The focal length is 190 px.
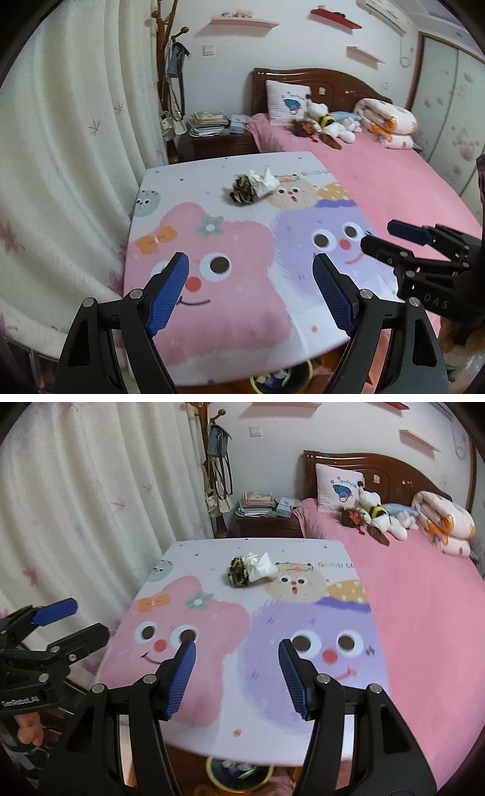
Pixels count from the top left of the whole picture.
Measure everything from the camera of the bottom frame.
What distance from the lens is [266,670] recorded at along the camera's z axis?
13.06 inches

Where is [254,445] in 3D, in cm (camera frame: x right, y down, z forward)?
(12.7, -118.6, 114.9)

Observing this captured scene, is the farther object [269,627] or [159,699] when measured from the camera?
[269,627]

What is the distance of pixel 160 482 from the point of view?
0.682m

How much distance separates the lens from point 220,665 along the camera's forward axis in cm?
35.1

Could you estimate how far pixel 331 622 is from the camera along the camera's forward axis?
38.3 cm

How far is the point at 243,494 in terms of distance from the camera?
4.609 ft

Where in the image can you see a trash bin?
(239, 774)

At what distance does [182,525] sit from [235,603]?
23.92 inches

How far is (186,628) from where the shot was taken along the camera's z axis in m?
0.427

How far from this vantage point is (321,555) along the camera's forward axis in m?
0.561

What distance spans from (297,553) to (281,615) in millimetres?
263

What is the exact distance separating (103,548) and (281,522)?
3.580 feet

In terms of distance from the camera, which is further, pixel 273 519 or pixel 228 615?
pixel 273 519

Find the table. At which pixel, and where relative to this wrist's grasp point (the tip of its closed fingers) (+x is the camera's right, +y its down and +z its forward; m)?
[213, 733], offset (-0.047, 0.211, 0.127)

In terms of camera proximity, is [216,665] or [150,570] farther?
[150,570]

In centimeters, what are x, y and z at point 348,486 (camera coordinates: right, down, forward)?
(78.7, -75.7, 100.6)

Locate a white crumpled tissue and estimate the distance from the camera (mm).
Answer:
(258, 567), 448 mm

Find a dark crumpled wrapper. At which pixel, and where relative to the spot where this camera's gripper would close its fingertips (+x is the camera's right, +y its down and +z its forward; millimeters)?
[238,572], offset (0, -86, 335)

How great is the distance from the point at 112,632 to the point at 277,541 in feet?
2.131

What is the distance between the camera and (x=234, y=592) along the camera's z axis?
49.1 centimetres
